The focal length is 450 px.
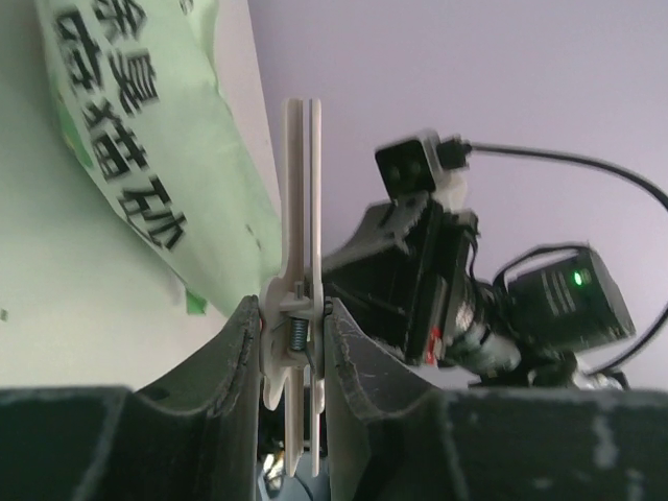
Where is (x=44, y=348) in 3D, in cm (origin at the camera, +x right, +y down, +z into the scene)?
(-15.5, 5.2, 22.6)

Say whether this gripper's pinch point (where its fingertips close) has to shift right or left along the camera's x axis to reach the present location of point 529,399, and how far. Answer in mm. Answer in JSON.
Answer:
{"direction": "right", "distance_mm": 28}

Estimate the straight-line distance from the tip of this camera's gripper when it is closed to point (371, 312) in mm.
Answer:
106

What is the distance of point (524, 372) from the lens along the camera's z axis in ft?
1.074

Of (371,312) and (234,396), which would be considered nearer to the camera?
(234,396)

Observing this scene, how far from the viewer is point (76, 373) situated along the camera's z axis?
9.74 inches

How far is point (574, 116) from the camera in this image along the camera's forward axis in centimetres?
69.3

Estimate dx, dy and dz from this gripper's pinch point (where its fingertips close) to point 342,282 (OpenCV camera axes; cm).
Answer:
(1.8, -0.1, 9.2)

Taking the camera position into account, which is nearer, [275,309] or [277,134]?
[275,309]

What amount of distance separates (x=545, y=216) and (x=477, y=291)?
1.653 ft

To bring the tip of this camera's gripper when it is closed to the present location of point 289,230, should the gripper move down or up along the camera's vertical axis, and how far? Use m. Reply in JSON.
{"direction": "up", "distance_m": 0.025}

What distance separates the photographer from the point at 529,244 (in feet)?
2.451

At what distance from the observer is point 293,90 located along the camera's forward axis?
0.740m

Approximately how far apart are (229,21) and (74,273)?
1.541 ft

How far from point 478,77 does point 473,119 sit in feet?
0.201

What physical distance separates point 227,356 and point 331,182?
693 millimetres

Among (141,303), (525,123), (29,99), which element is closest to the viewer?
(29,99)

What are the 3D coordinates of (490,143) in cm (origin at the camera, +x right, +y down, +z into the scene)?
(24.1, -16.7, 71.9)

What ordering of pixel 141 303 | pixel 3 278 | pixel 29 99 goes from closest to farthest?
pixel 3 278 → pixel 29 99 → pixel 141 303

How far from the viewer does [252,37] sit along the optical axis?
0.686 meters

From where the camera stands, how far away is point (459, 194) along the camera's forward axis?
312 mm

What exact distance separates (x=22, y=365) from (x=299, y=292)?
0.166m

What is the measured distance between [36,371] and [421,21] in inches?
27.13

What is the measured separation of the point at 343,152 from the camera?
0.754m

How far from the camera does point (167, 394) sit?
0.231 feet

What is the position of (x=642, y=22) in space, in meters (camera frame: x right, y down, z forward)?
(0.424, -0.315, 0.651)

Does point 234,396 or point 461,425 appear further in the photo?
point 234,396
